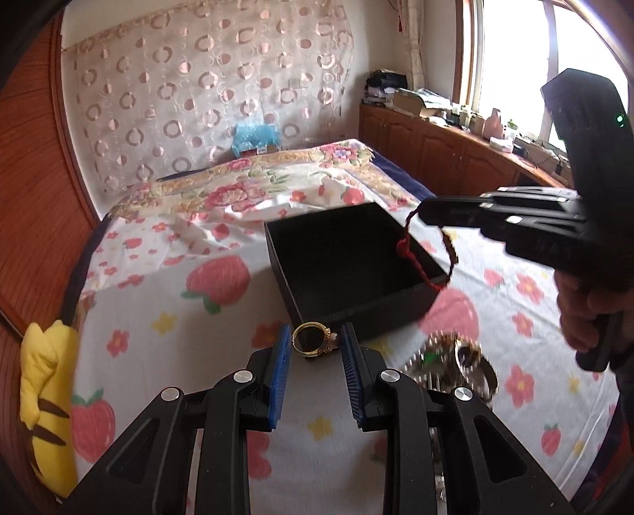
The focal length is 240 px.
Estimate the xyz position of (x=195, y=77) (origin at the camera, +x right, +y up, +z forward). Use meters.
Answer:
(-0.880, 1.396, 1.189)

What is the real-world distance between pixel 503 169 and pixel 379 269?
126.5 centimetres

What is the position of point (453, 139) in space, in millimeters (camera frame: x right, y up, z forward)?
(841, 798, 1171)

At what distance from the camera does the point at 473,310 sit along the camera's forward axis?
8.77 inches

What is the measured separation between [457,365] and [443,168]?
156.7 centimetres

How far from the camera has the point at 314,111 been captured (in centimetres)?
172.5

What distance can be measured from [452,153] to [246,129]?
1.527 metres

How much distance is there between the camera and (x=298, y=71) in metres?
1.451

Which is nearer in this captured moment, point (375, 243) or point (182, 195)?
point (375, 243)

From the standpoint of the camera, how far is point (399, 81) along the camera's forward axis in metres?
1.528

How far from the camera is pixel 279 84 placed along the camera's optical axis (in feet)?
4.920

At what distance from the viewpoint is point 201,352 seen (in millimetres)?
193

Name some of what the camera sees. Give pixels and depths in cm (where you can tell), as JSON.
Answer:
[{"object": "ring", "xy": [312, 340]}, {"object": "red cord", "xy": [411, 257]}, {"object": "box", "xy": [352, 269], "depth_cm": 26.5}]

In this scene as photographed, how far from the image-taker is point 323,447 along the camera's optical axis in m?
0.140

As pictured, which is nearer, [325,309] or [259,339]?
[259,339]

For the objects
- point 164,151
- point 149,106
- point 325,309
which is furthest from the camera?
point 164,151

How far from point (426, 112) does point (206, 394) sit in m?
1.861

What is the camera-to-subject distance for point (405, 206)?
2.924ft
